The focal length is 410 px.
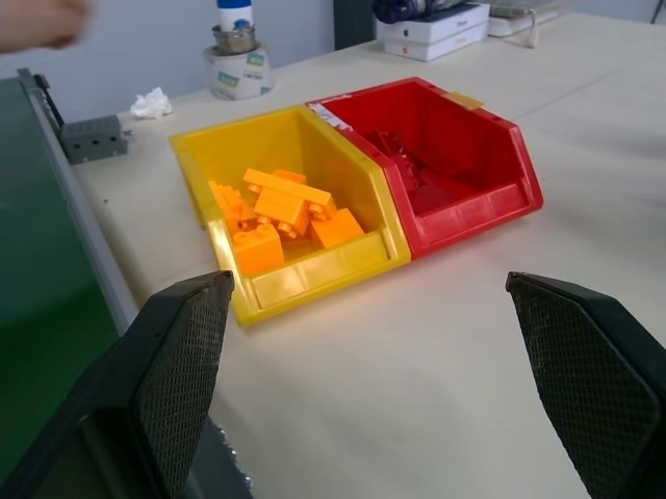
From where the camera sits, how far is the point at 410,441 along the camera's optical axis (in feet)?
0.679

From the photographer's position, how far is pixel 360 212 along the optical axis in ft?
0.993

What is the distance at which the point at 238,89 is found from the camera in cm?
59.0

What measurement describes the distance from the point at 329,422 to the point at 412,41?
2.127 feet

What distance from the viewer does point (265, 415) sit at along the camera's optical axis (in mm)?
222

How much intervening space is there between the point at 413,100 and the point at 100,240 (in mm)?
305

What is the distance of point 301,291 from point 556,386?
18.9cm

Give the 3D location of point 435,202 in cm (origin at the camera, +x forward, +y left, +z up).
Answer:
(32.5, -8.0, 3.9)

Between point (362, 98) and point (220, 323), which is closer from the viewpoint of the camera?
point (220, 323)

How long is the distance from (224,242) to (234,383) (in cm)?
8.2

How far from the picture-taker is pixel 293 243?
0.304 metres

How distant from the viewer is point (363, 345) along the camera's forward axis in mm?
255

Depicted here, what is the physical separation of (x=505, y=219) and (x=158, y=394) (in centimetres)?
29.0

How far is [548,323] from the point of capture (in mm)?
85

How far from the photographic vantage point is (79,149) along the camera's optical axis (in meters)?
0.475

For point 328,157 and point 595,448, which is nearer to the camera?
point 595,448

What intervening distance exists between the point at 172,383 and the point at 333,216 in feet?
0.798

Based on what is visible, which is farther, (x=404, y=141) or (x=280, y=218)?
(x=404, y=141)

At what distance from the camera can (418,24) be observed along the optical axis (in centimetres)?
65.4

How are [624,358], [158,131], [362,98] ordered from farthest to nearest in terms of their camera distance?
[158,131] > [362,98] > [624,358]

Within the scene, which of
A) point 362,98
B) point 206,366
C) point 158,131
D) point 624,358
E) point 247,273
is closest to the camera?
point 624,358

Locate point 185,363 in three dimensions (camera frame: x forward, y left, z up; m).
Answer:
(0.073, 0.026, -0.020)

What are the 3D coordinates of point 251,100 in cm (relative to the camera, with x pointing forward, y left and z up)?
(59.2, 11.9, 21.9)
